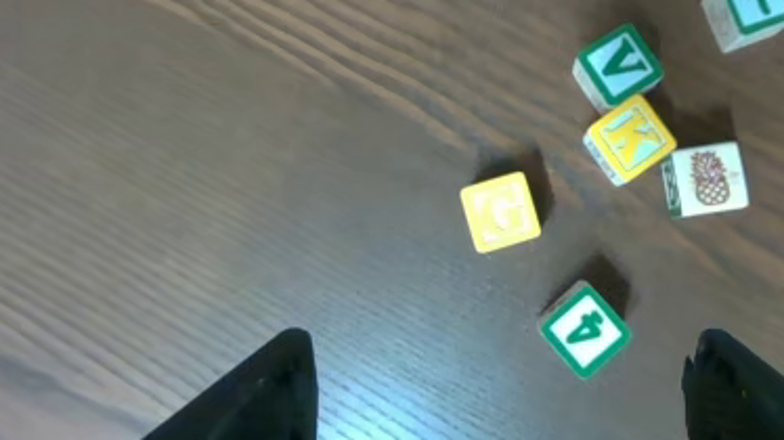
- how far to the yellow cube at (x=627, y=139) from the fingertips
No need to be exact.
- About 22 cm from the yellow cube at (x=627, y=139).
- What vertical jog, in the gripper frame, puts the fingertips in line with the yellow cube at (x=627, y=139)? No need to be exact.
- Shift 7 cm down.
